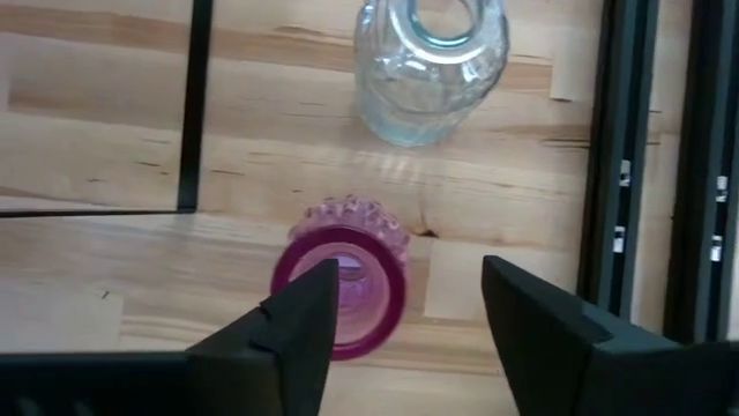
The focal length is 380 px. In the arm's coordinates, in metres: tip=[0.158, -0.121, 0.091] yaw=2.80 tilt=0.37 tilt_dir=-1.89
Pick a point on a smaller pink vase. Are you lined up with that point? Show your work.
Smaller pink vase: pixel (348, 231)
Where the gripper would land: (413, 272)
Error right in the picture ~ -0.019 m
Error up in the picture ~ 0.011 m
Picture right, in the arm's axes = (cos(yaw), sin(yaw)) = (cos(2.80), sin(2.80)) = (-0.942, 0.335)
Picture up, in the arm's axes = (-sin(yaw), cos(yaw)) = (-0.335, -0.942)
Move = error right * picture right + error up * picture up = -0.019 * (-0.942, 0.335) + 0.011 * (-0.335, -0.942) = (0.014, -0.017) m
Goal = tip + move = (0.158, -0.121) + (0.014, -0.017) = (0.172, -0.138) m
Distance to move = sqrt(0.014**2 + (-0.017)**2) = 0.022 m
Lined up (within 0.02 m)? 0.022 >= 0.02, so no
